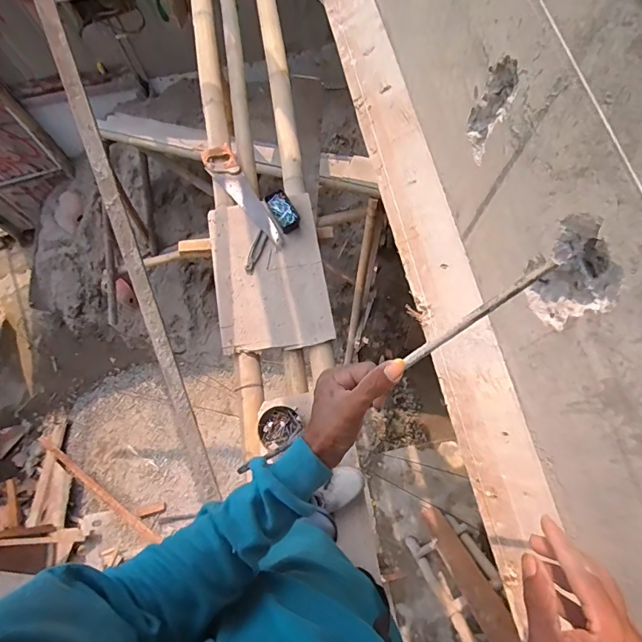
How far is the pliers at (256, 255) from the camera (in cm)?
151.3
